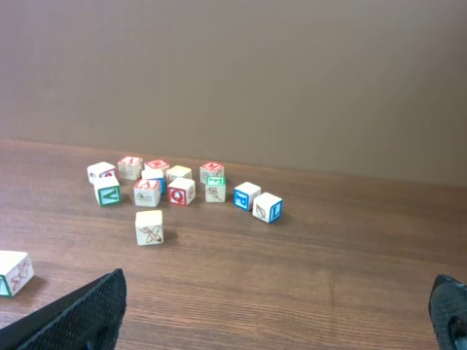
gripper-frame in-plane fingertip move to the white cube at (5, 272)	left by 252mm, then down by 131mm
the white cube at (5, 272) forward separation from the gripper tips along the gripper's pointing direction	150mm
